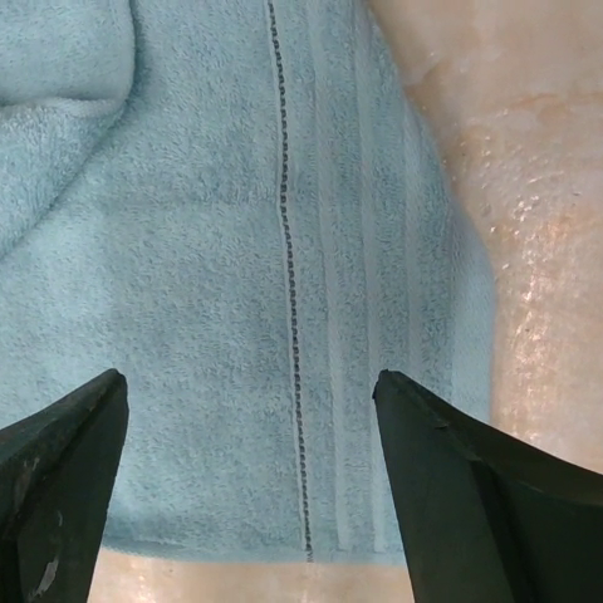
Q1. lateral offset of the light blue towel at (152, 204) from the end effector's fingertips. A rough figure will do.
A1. Around 4 centimetres left.

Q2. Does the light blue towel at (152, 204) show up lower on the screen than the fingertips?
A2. No.

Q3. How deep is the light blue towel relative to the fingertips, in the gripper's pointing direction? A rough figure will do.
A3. About 9 centimetres, forward only.

